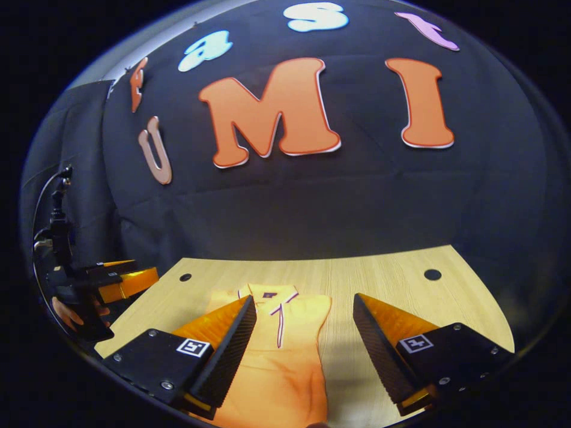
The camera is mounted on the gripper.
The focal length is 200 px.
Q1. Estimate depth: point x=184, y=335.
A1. about 77 mm

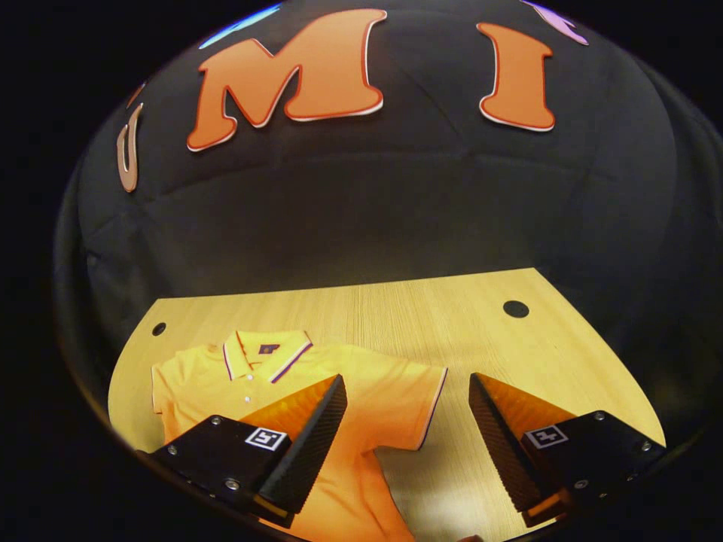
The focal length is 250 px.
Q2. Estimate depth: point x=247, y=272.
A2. about 500 mm

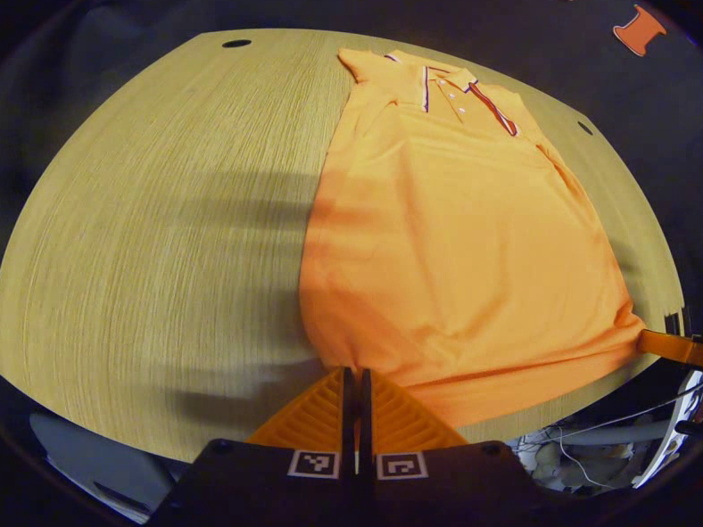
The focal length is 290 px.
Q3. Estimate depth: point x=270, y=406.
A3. about 150 mm

